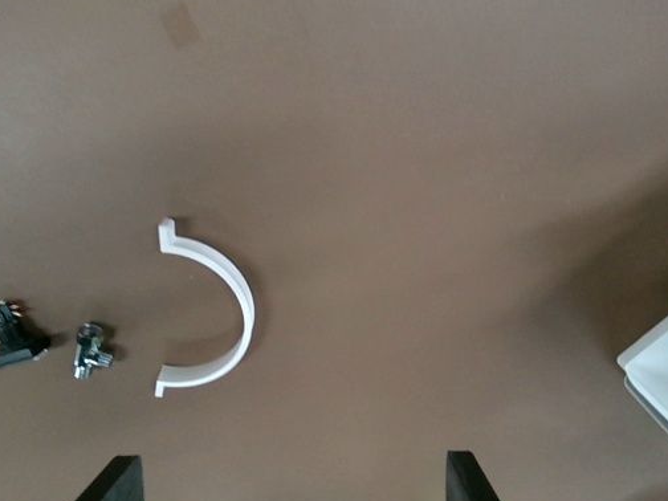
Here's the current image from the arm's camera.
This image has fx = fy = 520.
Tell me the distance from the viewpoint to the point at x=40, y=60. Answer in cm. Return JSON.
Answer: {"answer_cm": 42.0}
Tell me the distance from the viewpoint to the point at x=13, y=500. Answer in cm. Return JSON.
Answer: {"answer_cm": 60.3}
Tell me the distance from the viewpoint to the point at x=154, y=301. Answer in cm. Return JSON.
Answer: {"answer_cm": 50.5}
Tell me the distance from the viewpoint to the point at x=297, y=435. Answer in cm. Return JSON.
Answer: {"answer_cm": 57.3}
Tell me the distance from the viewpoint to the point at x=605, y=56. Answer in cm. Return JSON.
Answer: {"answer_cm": 42.8}
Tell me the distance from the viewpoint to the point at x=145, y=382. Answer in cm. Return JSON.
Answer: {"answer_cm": 54.1}
